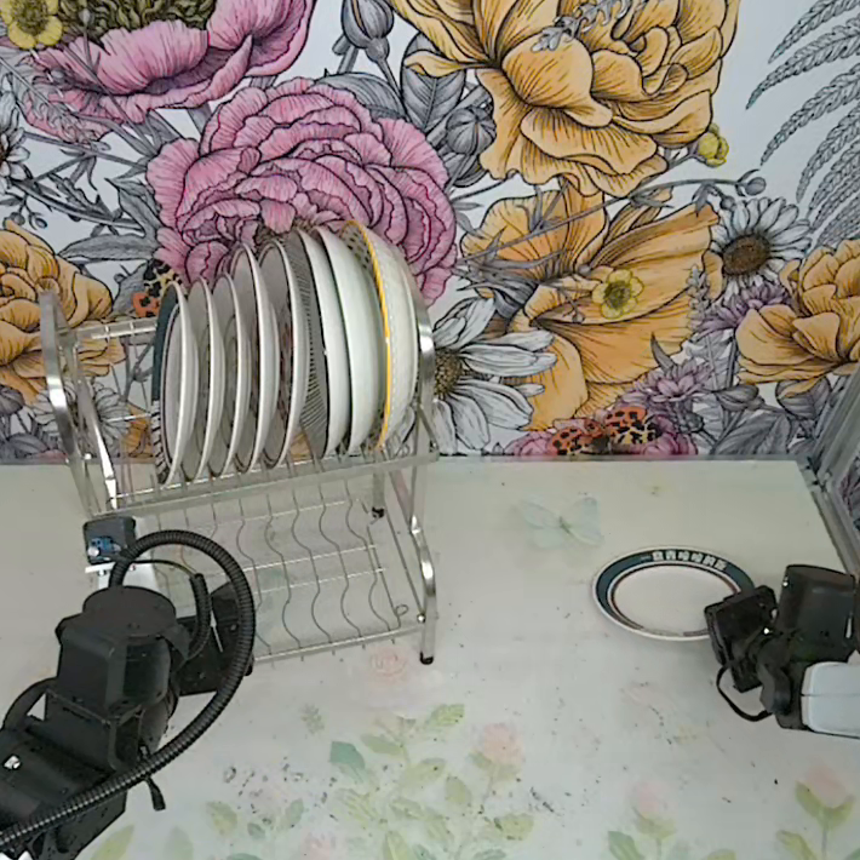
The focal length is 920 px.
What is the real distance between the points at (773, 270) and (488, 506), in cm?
43.2
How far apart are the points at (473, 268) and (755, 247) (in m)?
0.316
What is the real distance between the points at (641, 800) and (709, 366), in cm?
56.1
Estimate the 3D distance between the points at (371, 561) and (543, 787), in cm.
31.6
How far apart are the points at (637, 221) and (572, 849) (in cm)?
67.4
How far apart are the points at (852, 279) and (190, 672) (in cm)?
89.6
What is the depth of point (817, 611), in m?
0.822
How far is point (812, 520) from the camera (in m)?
1.186
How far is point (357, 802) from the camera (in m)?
0.932
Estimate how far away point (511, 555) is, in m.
1.151
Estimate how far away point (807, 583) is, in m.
0.836
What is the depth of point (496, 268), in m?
1.056
